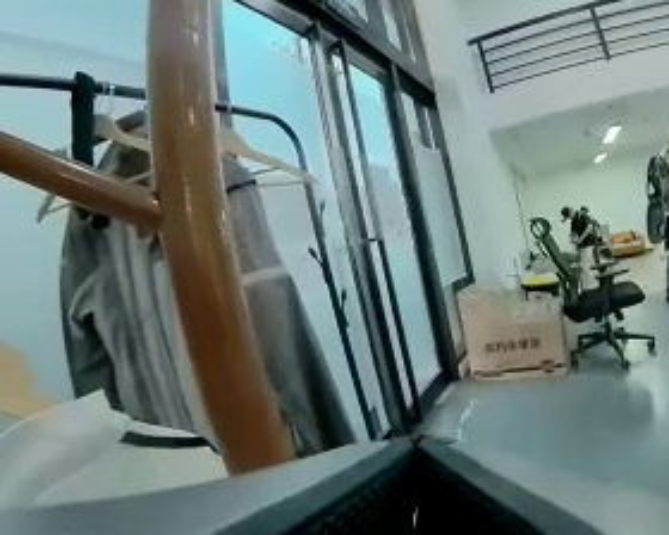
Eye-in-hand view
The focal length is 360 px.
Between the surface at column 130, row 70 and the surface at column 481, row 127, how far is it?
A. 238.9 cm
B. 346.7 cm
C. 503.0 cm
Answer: B.
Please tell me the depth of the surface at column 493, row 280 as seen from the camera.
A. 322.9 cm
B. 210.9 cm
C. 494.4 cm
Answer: A.
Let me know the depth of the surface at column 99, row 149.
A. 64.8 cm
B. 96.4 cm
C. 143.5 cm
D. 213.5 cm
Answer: A.
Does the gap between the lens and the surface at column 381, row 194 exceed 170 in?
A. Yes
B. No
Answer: B.
